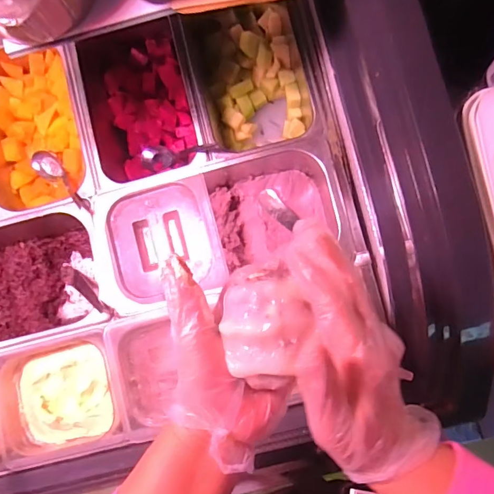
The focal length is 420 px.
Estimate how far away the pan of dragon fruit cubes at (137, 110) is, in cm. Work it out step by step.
Edge pixels: (124, 28), (155, 174)
Actual size ≈ 22.1 cm
Apparent size = √((155 - 124)² + (174 - 28)²) = 149 px
Distance = focal length × actual size / apparent size = 420 × 22.1 / 149 = 62.3 cm
